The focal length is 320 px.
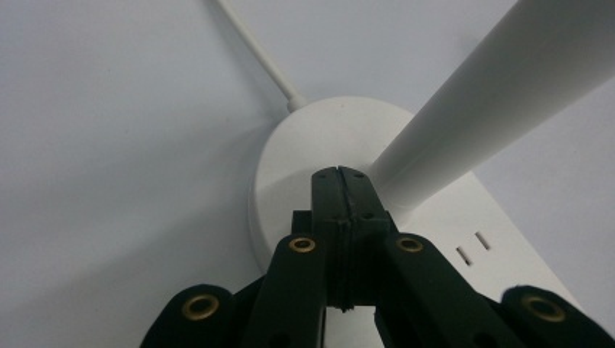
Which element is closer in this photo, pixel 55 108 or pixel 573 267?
pixel 55 108

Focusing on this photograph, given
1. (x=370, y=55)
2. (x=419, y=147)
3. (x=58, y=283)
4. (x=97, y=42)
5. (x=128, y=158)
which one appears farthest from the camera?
(x=370, y=55)

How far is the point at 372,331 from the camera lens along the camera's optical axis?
87 millimetres

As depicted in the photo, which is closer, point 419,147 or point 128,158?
point 419,147

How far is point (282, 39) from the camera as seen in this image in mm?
191

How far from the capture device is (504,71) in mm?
60

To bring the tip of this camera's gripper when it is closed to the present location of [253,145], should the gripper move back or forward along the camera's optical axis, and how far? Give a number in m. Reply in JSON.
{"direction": "forward", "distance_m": 0.042}

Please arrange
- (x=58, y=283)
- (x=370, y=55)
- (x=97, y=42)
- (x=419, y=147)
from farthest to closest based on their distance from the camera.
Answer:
(x=370, y=55) → (x=97, y=42) → (x=58, y=283) → (x=419, y=147)

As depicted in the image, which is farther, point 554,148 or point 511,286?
point 554,148

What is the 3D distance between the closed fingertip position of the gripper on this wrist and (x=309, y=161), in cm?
1.8

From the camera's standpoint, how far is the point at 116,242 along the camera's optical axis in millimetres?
121

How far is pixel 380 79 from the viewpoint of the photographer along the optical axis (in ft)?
0.65

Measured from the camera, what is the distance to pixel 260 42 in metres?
0.19

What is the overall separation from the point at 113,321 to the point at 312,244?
87 millimetres

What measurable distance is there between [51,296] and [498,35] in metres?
0.15

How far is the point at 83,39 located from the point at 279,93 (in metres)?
0.10

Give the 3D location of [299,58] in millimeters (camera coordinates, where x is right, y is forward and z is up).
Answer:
(-4, 188, 69)

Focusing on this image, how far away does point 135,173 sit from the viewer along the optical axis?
13.4cm

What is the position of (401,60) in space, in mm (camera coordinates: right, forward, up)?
(64, 211, 77)

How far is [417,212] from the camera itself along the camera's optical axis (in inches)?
4.89

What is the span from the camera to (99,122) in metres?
0.14

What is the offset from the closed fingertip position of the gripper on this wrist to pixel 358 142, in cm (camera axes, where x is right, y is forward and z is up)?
(1.2, 2.1, 2.0)

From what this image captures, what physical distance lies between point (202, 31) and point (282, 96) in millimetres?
61

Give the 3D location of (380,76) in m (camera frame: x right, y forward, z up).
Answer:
(0.048, 0.200, 0.062)

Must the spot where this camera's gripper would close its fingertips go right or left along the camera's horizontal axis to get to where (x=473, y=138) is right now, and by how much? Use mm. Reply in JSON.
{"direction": "right", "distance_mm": 29}

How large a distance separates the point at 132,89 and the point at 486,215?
0.565ft

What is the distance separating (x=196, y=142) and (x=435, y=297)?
12.4cm
